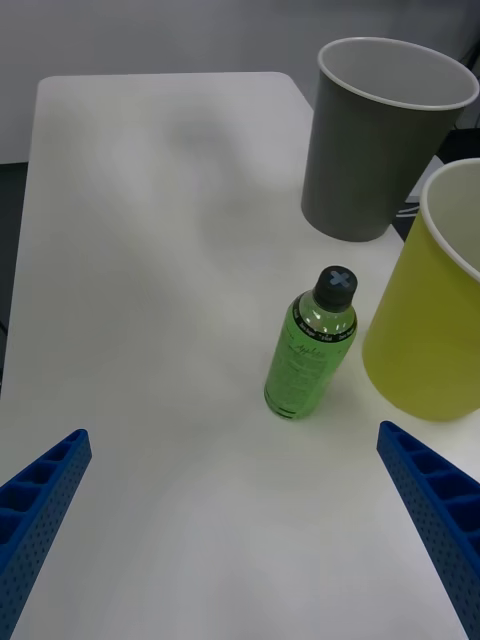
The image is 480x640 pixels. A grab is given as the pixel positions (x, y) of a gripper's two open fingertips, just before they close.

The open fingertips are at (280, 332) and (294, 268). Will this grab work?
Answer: No

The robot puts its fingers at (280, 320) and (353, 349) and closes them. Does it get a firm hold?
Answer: No

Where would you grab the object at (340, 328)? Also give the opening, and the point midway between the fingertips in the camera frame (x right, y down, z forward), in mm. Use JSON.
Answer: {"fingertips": [[292, 296], [361, 324]], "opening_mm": 59, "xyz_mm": [74, -11, 322]}

